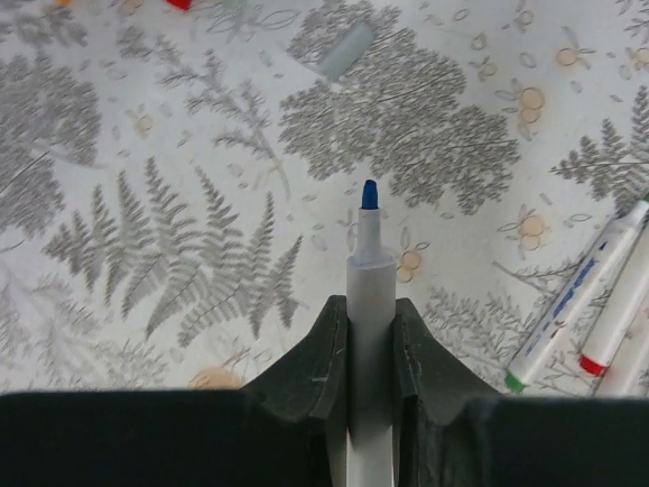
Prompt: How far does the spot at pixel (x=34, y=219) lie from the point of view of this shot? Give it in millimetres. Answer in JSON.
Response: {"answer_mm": 300}

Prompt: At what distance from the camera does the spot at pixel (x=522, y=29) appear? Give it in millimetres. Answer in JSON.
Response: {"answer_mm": 218}

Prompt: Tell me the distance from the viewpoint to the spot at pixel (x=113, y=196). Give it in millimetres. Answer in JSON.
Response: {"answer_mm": 284}

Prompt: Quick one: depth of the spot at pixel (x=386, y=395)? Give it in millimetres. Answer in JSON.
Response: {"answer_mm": 126}

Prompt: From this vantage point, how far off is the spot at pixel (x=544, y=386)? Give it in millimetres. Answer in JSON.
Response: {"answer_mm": 220}

